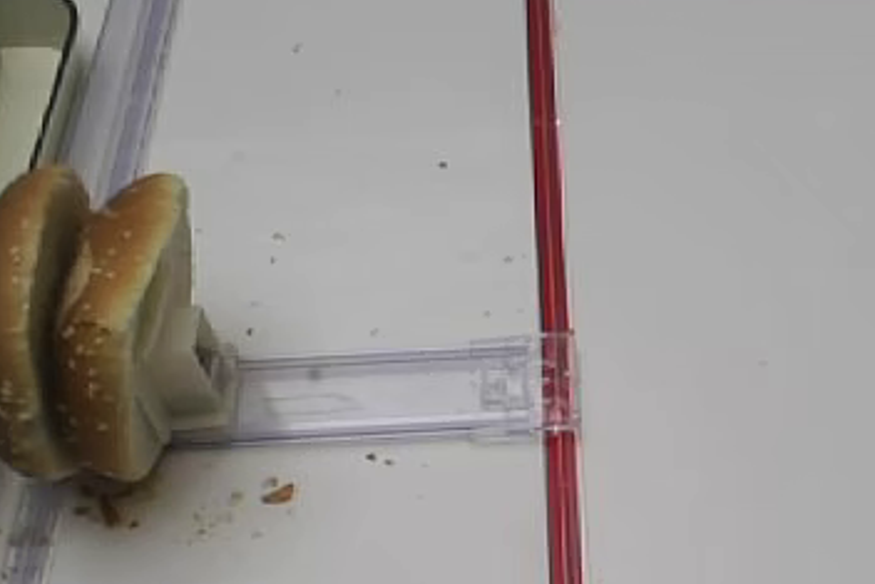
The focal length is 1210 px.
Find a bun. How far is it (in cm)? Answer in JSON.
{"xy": [26, 239], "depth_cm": 32.6}
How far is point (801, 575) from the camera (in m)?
0.368
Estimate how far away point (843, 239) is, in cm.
44.9
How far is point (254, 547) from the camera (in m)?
0.377
